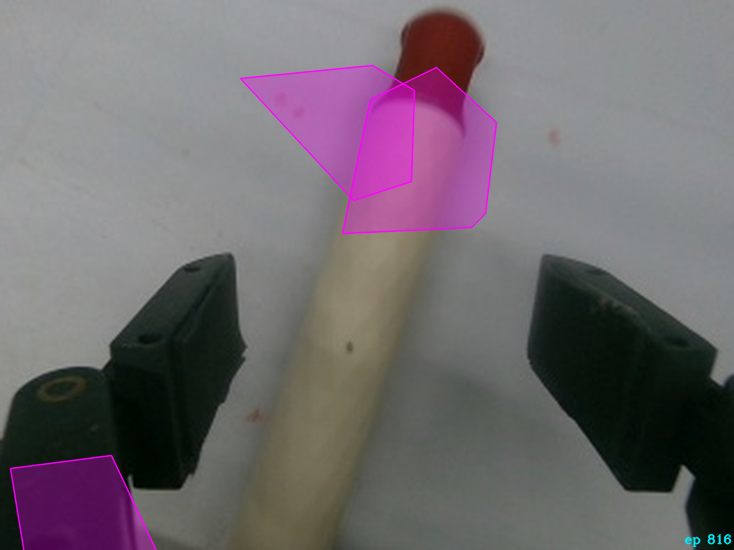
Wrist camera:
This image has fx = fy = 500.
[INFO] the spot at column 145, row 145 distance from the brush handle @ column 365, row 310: 0.08 m
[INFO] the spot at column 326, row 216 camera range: 0.13 m
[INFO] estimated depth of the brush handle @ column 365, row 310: 0.11 m
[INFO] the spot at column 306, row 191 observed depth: 0.13 m
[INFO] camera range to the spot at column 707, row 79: 0.15 m
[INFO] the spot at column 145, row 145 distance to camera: 0.13 m
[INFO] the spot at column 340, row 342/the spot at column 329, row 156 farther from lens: the spot at column 329, row 156
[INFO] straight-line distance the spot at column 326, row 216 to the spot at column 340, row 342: 0.04 m
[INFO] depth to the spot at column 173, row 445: 0.07 m
